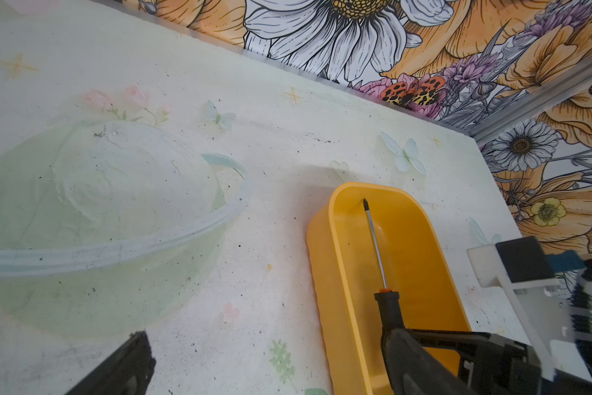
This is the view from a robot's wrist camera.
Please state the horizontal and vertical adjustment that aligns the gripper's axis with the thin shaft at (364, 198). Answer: 11.9 centimeters to the right, 3.7 centimeters down
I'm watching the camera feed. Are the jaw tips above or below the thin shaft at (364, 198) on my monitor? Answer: Below
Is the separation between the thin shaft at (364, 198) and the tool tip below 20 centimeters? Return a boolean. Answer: False
